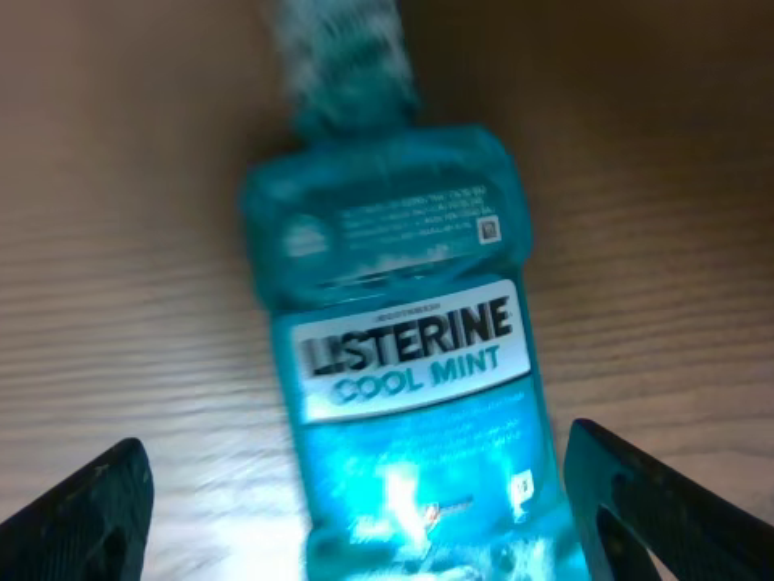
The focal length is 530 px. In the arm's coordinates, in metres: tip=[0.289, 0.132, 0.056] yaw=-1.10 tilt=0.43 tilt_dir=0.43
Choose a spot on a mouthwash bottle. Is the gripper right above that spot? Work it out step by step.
Mouthwash bottle: pixel (389, 323)
Spot straight below the gripper: (342, 430)
Offset right in the image ≈ 0.011 m
Offset up in the image ≈ 0.026 m
Image right, in the arm's axes = (cos(yaw), sin(yaw)) = (cos(-1.10), sin(-1.10)) = (0.454, -0.891)
Image up, in the arm's axes = (-sin(yaw), cos(yaw)) = (0.891, 0.454)
Move = offset right × image right + offset up × image up = 0.011 × (0.454, -0.891) + 0.026 × (0.891, 0.454) = (0.028, 0.002) m
New position = tip + move = (0.289, 0.132) + (0.028, 0.002) = (0.317, 0.134) m
Distance to move = √(0.028² + 0.002²) = 0.028 m
Lined up (within 0.02 m)? 0.028 ≥ 0.02, so no
